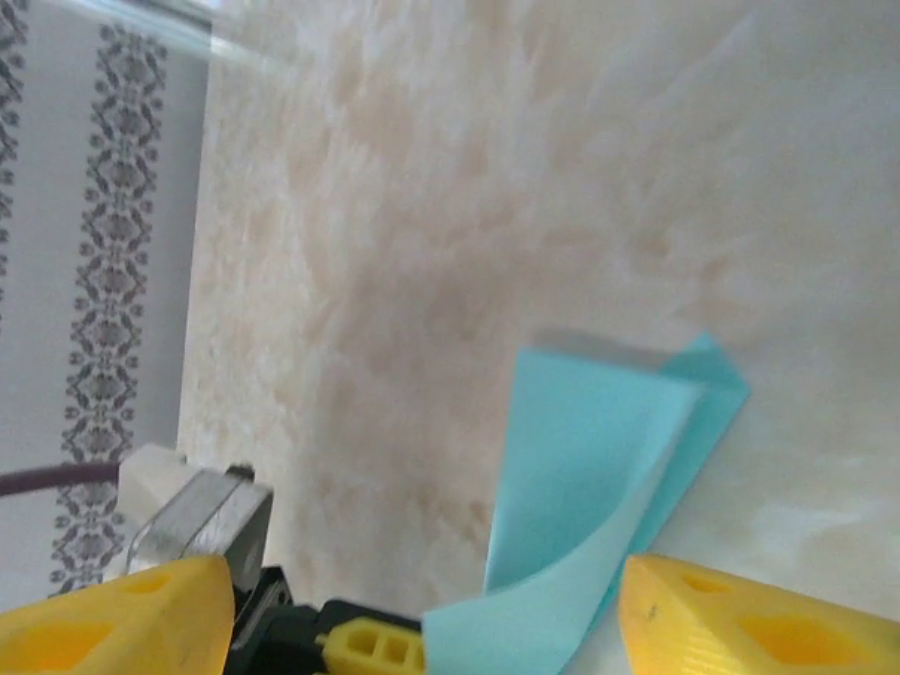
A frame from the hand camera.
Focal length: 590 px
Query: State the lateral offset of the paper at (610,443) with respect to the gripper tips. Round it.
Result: Right: 2in.
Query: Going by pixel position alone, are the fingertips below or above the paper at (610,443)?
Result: Below.
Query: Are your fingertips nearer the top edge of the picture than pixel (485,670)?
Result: Yes.
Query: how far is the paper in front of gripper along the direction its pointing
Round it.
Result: 3in.
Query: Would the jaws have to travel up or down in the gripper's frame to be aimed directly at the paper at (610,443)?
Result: Down.
